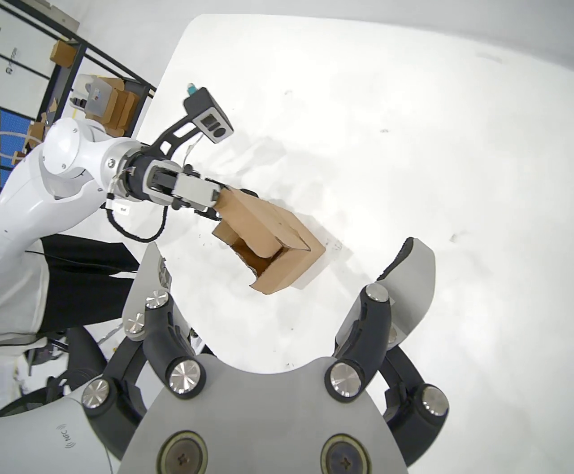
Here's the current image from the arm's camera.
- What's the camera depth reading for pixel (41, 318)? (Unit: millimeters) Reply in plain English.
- Roughly 578 millimeters from the viewpoint.
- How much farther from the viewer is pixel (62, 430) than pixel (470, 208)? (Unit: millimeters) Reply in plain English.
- Close to 36 millimeters.
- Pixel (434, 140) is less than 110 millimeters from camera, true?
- no
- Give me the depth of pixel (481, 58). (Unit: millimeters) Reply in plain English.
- Looks like 235 millimeters.
